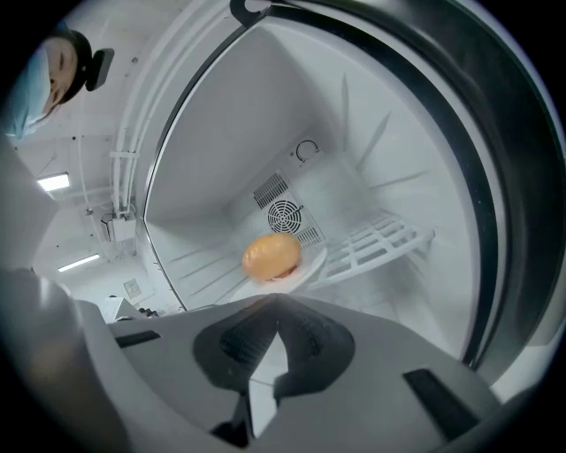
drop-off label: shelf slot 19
Question: Estimate how far from the lens the round fan grille near <285, 215> is. Tell me briefly.
Answer: About 30.1 cm from the camera.

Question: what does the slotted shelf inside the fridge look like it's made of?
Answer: it looks like it's made of white plastic.

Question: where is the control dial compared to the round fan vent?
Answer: above it, on the back wall

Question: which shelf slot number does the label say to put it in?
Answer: the label says shelf slot 19.

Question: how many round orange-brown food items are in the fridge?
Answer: just one

